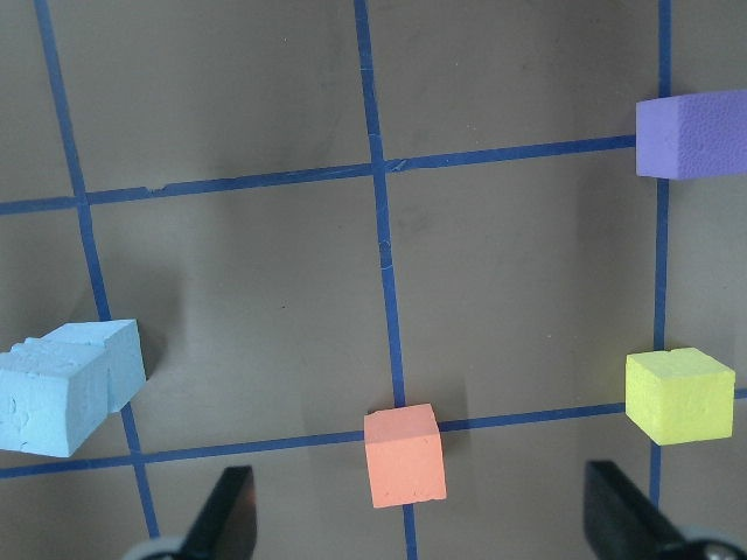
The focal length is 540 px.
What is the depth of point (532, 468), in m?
0.512
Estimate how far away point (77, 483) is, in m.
0.503
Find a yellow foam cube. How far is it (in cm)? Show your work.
Location: (678, 390)
Edge pixels: (680, 349), (680, 442)
Size in the image = 442 − 349 = 93 px
Real size ≈ 8.1 cm
Depth = focal length × real size ÷ size in the image = 540 × 8.1 ÷ 93 = 47.0 cm
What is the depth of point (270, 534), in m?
0.520
